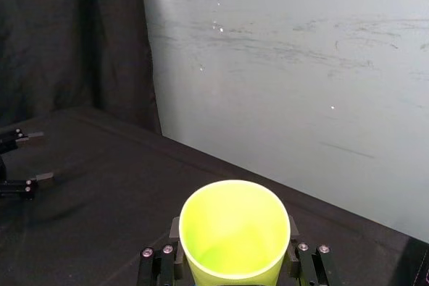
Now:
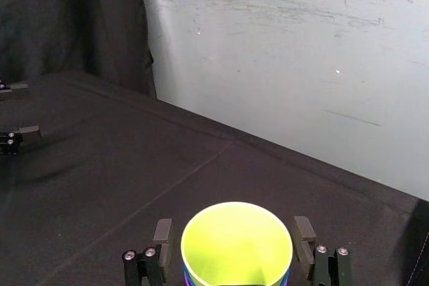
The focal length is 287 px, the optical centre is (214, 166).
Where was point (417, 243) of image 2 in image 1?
[407, 283]
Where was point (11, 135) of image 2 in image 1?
[28, 182]
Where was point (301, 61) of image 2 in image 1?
[297, 98]
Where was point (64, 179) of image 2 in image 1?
[74, 218]
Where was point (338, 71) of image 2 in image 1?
[332, 107]
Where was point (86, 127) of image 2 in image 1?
[95, 165]
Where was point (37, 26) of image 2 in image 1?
[50, 67]
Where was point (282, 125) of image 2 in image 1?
[281, 156]
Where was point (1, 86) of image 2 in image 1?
[20, 135]
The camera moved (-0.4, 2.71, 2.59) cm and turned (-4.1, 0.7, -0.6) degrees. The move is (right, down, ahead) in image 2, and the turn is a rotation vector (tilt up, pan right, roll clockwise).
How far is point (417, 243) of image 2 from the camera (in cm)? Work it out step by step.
In image 1: (407, 283)
Lens distortion: small
With the camera's turn undone = (407, 283) rotated by (4.1, -0.7, 0.6) degrees = (396, 261)
Disparity in x = 396 - 417 = -21 px
Pixels from centre = 396 - 214 = 182 px
Depth = (focal length * move right - pixels from centre * move ahead) / disparity = (287 * (-0.4) - 182 * 2.59) / (-21) = (-114.8 - 471.38) / (-21) = -586.18 / (-21) = 27.9 cm
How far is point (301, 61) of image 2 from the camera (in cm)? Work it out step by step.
In image 1: (297, 98)
Lens distortion: small
With the camera's turn undone = (297, 98) rotated by (4.1, -0.7, 0.6) degrees = (296, 77)
Disparity in y = 77 - 61 = 16 px
Pixels from centre = 77 - 166 = -89 px
Depth = (focal length * move down - pixels from centre * move ahead) / disparity = (287 * 2.71 - (-89) * 2.59) / 16 = (777.77 - (-230.51)) / 16 = 1008.28 / 16 = 63.0 cm
